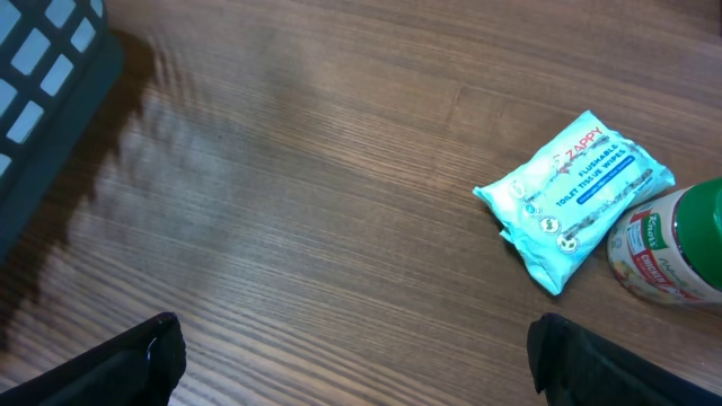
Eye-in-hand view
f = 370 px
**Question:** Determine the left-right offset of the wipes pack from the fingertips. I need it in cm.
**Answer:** 13.2 cm right

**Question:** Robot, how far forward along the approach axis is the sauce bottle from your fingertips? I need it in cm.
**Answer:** 10.6 cm

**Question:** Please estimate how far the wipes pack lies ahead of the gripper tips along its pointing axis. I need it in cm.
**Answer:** 15.0 cm

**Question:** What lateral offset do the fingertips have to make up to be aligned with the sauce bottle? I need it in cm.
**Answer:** 17.3 cm right

